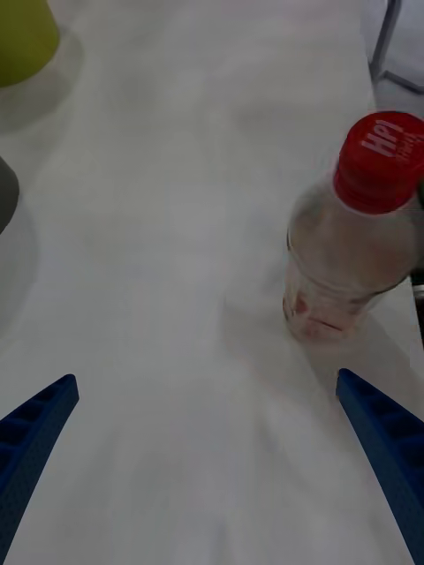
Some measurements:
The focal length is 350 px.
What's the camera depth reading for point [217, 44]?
46.3 cm.
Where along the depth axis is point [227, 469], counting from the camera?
28.2 cm.
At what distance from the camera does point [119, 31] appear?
50.7 cm.
